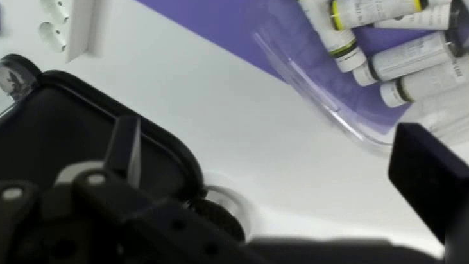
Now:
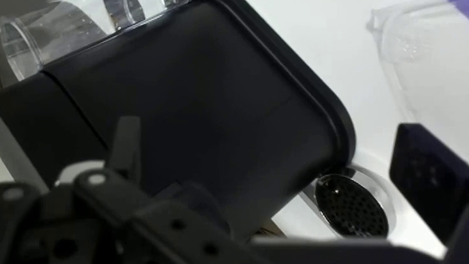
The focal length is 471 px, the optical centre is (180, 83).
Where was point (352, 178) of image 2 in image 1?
[205, 197]
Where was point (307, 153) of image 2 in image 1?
[161, 190]
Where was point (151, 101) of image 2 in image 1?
hidden
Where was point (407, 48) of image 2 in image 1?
[200, 82]
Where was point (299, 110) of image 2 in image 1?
[146, 156]
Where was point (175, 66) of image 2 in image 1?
[27, 152]
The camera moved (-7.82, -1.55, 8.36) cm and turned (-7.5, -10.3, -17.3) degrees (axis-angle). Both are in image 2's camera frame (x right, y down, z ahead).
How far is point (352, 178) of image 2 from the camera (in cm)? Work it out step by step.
Match in image 1: (205, 197)
Lens distortion: small
Without the rotation = (205, 197) rotated by (7.5, 10.3, 17.3) degrees = (263, 151)
Disparity in x = 263 - 352 = -89 px
Pixels from centre = 263 - 180 = 83 px
Depth = (focal length * move right - pixels from centre * move ahead) / disparity = (471 * (-7.82) - 83 * 8.36) / (-89) = (-3683.22 - 693.88) / (-89) = -4377.1 / (-89) = 49.2 cm
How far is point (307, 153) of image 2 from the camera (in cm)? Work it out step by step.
Match in image 1: (161, 190)
Lens distortion: small
Without the rotation = (161, 190) rotated by (7.5, 10.3, 17.3) degrees = (223, 130)
Disparity in x = 223 - 307 = -84 px
Pixels from centre = 223 - 180 = 43 px
Depth = (focal length * move right - pixels from centre * move ahead) / disparity = (471 * (-7.82) - 43 * 8.36) / (-84) = (-3683.22 - 359.48) / (-84) = -4042.7 / (-84) = 48.1 cm
